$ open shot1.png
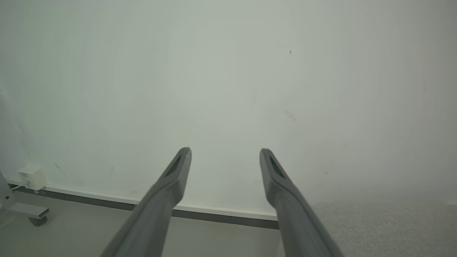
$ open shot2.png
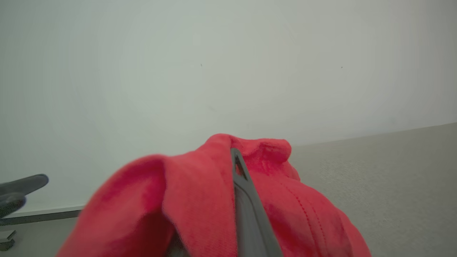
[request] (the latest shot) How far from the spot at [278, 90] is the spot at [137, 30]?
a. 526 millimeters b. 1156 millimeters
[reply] a
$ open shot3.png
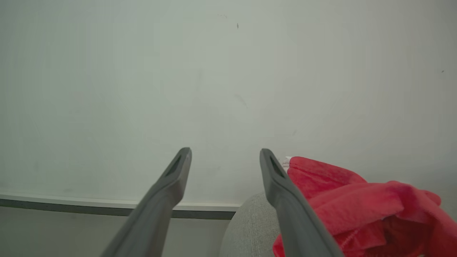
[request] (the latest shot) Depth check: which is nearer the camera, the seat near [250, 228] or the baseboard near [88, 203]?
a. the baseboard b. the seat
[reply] b
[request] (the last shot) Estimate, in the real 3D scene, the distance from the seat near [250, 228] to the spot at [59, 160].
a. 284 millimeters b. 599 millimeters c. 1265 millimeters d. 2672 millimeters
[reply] b
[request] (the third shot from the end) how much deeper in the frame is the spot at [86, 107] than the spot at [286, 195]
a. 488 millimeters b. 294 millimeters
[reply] a
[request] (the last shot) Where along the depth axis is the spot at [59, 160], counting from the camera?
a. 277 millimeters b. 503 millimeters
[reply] b
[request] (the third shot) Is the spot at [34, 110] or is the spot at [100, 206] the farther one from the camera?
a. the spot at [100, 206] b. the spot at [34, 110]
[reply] a
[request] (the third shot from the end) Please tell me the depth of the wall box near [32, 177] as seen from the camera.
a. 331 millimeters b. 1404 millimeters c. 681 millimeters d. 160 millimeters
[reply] c
